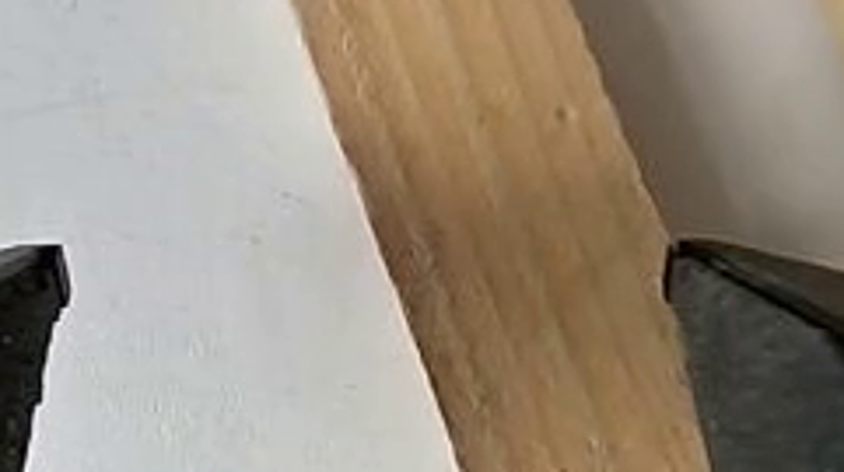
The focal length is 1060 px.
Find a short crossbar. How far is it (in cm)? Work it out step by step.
Position in the image: (407, 68)
Endpoints: (348, 154), (594, 62)
Size in the image = √((594 - 348)² + (154 - 62)²) = 263 px
Actual size ≈ 2.8 cm
Distance from the camera = focal length × actual size / size in the image = 1060 × 2.8 / 263 = 11.3 cm
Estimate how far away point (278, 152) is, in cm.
12.9
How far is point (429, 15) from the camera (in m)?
0.116
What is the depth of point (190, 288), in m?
0.128
